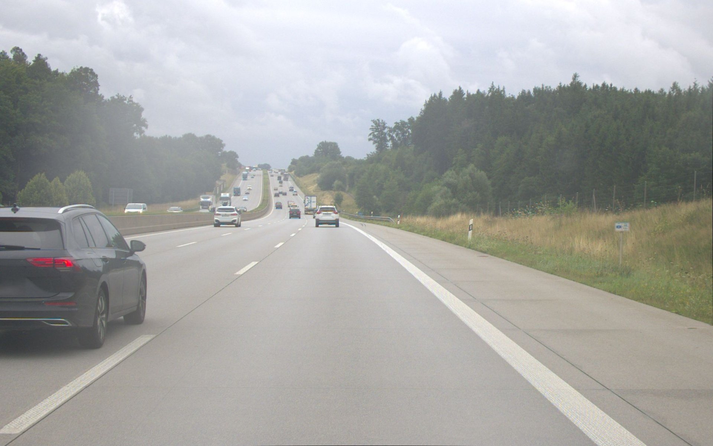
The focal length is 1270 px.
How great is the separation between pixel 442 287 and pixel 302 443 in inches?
604

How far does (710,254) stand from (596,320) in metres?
15.7

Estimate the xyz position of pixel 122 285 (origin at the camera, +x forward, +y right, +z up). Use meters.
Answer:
(13.75, -2.51, -0.71)

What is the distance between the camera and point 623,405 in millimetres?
9767

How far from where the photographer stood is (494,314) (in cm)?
1760

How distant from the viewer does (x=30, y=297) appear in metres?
10.2

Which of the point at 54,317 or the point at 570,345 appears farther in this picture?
the point at 570,345

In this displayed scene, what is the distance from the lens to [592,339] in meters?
14.4

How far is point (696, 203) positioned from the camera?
42462 millimetres

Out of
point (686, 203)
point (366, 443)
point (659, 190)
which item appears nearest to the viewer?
point (366, 443)

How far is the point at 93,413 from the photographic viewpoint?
29.8 feet

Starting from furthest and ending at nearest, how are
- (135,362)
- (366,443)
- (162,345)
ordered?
(162,345), (135,362), (366,443)

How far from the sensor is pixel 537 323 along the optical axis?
1623 cm

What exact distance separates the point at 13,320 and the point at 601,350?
247 inches

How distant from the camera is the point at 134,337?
46.9ft

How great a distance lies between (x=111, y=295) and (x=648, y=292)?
35.6 feet

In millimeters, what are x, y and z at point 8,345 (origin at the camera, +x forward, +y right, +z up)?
(10004, -2715, -988)

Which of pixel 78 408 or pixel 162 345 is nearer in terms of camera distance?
pixel 78 408

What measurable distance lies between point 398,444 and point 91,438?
6.52ft

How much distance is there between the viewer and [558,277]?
26403mm

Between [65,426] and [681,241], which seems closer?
[65,426]

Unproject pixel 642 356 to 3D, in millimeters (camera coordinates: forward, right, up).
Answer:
(12932, 2931, -1391)

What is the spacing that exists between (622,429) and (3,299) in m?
4.89
